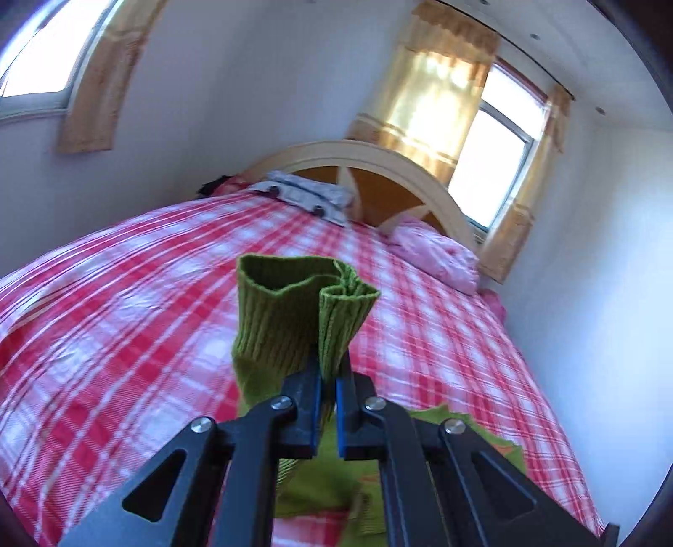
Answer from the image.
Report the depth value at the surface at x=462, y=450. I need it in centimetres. 5.2 centimetres
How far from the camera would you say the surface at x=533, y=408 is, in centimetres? 53.9 centimetres
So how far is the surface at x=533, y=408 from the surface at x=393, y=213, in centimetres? 137.9 centimetres
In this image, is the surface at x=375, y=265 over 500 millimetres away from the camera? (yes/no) yes
